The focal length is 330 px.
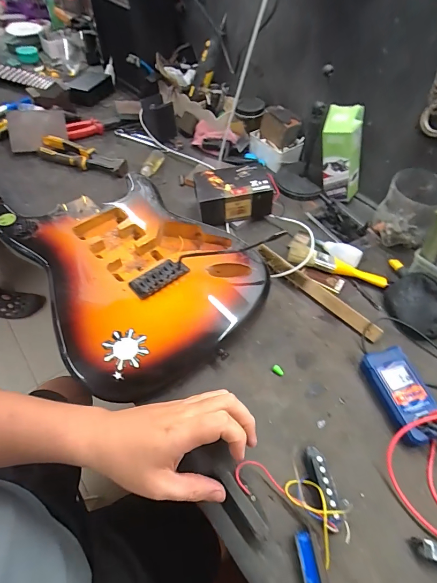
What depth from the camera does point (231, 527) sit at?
34.6 centimetres

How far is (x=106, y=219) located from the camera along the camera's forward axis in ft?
1.859

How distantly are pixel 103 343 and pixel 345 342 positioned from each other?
0.335 metres

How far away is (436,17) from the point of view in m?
0.465

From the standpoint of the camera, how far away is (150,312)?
1.457 feet

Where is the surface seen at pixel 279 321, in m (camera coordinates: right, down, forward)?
(0.092, 0.045, 0.493)

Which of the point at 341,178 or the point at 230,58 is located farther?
the point at 230,58

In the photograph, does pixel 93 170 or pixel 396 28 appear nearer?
pixel 396 28

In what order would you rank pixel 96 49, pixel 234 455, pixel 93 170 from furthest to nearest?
1. pixel 96 49
2. pixel 93 170
3. pixel 234 455

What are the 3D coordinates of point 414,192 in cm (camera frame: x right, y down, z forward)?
(35.0, -17.7, 58.6)

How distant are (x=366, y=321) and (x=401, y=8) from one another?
464mm

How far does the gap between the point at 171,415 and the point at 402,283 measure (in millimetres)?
400

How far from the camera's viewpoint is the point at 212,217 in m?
0.610

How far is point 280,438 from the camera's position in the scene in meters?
0.392

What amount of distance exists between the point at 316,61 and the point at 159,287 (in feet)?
1.925

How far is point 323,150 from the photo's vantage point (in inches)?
24.73

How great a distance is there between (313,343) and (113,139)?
0.659 meters

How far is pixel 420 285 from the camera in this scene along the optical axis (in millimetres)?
495

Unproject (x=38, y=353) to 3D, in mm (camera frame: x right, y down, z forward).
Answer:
(-802, 275, 1459)

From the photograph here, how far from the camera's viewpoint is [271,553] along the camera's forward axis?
0.328 meters

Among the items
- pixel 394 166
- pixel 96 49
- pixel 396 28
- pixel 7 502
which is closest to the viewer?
pixel 7 502

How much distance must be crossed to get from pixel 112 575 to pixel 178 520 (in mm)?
110

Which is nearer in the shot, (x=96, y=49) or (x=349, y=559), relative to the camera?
(x=349, y=559)
